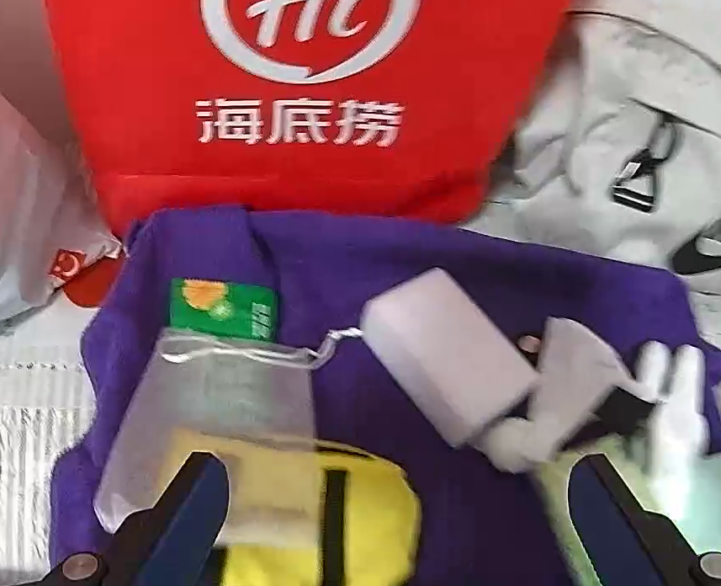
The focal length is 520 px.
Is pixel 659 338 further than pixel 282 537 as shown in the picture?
Yes

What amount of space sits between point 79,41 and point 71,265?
13.5 centimetres

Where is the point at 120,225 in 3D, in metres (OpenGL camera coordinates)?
(-0.143, 0.041, -0.283)

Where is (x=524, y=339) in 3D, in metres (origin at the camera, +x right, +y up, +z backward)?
(0.095, -0.027, -0.290)

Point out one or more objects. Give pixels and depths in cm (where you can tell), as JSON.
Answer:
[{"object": "purple towel", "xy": [408, 261], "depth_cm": 29.0}, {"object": "clear mesh bag", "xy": [214, 396]}, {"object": "white sponge block", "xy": [450, 362], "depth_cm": 24.3}, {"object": "yellow pouch", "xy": [357, 539], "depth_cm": 19.1}]

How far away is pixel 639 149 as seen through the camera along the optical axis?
273mm

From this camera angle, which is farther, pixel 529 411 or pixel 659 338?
pixel 659 338

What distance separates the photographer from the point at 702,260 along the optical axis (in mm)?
303

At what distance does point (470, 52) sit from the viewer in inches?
8.28

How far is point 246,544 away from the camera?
17.7 cm

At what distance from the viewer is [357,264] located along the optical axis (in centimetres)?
28.8

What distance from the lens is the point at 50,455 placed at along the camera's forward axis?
0.217 metres

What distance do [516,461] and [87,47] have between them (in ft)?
0.899

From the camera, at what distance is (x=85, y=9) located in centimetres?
16.8

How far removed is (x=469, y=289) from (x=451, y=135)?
0.306ft

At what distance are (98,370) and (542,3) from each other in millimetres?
257

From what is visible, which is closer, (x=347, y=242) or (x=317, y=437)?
(x=317, y=437)

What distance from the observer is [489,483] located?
0.784 ft
